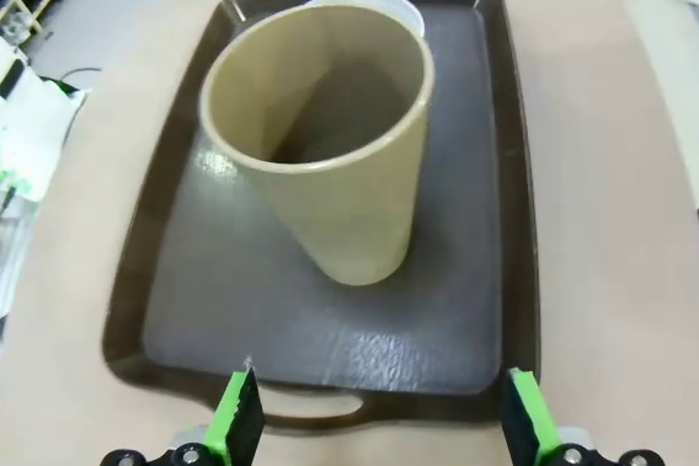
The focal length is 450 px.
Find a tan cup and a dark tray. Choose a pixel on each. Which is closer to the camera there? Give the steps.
Tan cup: pixel (316, 98), depth: about 21.8 cm
Dark tray: pixel (218, 295), depth: about 29.9 cm
Compare the depths: 21.8 < 29.9
Answer: tan cup
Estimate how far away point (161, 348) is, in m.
0.289
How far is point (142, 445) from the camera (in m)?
0.266
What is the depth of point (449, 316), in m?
0.276
